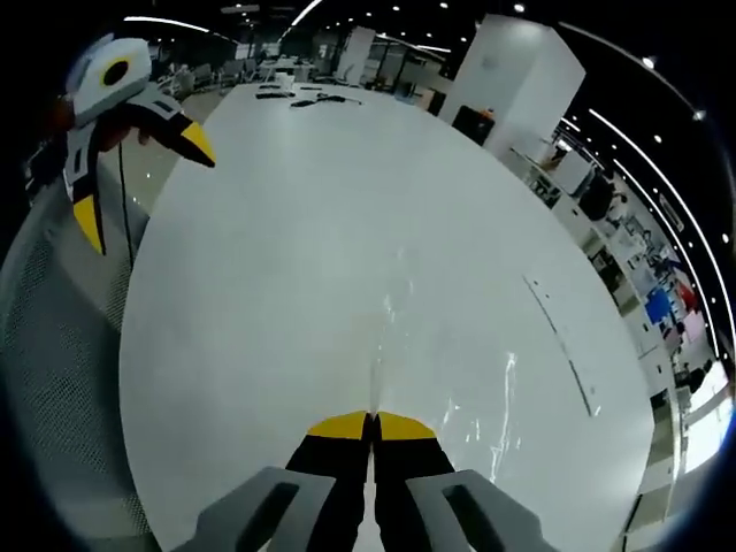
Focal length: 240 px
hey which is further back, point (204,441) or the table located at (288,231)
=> The table located at (288,231)
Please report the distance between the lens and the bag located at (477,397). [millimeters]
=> 222 millimeters
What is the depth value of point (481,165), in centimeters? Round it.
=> 74 centimeters
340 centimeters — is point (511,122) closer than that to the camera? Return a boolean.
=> True
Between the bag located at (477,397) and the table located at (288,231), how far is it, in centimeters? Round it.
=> 28 centimeters
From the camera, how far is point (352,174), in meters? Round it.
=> 0.39 meters
